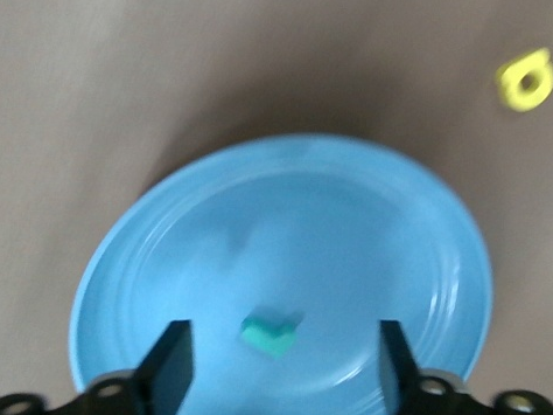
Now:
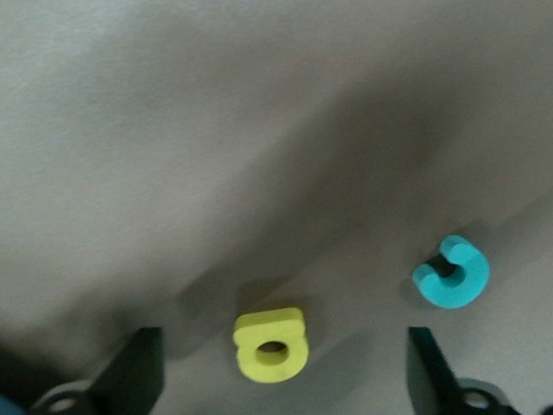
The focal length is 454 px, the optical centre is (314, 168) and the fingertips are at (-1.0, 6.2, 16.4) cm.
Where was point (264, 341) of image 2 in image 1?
[522, 75]
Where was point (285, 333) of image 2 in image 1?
[534, 65]
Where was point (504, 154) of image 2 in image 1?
out of view
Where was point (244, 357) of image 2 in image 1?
[511, 93]
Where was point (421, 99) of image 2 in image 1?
out of view
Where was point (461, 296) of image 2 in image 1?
out of view
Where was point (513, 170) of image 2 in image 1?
out of view
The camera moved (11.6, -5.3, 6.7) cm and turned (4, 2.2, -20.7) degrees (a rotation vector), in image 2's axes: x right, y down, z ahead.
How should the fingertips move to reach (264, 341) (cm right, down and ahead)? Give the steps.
Same point in image 1: (522, 75)
Lens distortion: small
With the camera's turn undone = (522, 75) rotated by (-4, -2.2, 20.7) degrees = (514, 182)
Shift in x = 514 - 264 = 250 px
Pixels from centre = 514 - 314 = 200 px
Depth = (focal length · move right - pixels from centre · move ahead) / shift = (454 · 11.6 - 200 · 6.7) / 250 = (5266.4 - 1340) / 250 = 3926.4 / 250 = 15.7 cm
Right of the camera = (x - centre x) · depth / focal length = (264 - 314) · 15.7 / 454 = -1.7 cm
Down from the camera = (y - centre y) · depth / focal length = (341 - 168) · 15.7 / 454 = 6.0 cm
Offset = (right, down, depth) - fingertips = (-1.7, 6.0, 15.7) - (-1.0, 6.2, 16.4) = (-0.7, -0.2, -0.7) cm
Would closing now pinch that exact spot? yes
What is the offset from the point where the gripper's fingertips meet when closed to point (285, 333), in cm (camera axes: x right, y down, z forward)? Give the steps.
Same point in image 1: (534, 65)
Lens distortion: small
With the camera's turn undone = (534, 65) rotated by (-4, -2.2, 20.7) degrees = (528, 177)
Shift in x = 528 - 285 = 243 px
Pixels from centre = 528 - 314 = 214 px
Depth = (focal length · move right - pixels from centre · move ahead) / shift = (454 · 11.6 - 214 · 6.7) / 243 = (5266.4 - 1433.8) / 243 = 3832.6 / 243 = 15.8 cm
Right of the camera = (x - centre x) · depth / focal length = (285 - 314) · 15.8 / 454 = -1.0 cm
Down from the camera = (y - centre y) · depth / focal length = (333 - 168) · 15.8 / 454 = 5.7 cm
Offset = (right, down, depth) - fingertips = (-1.0, 5.7, 15.8) - (-1.0, 6.2, 16.4) = (0.0, -0.5, -0.6) cm
Would closing now pinch that exact spot? yes
